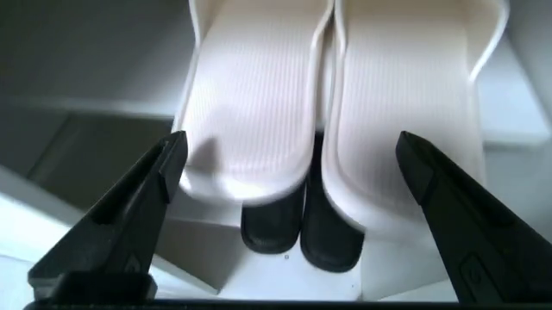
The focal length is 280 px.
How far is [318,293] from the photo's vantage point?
0.59 m

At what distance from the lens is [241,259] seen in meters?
0.62

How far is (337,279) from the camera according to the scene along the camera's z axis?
59.4cm

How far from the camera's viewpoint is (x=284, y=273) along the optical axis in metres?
0.62

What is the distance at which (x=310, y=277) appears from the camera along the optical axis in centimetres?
60.7

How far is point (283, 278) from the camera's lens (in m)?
0.61

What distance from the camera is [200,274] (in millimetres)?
606

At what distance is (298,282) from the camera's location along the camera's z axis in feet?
1.99

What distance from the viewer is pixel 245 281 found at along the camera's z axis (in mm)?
608

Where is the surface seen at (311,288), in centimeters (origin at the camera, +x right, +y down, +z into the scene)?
(7.9, 28.8, 59.7)
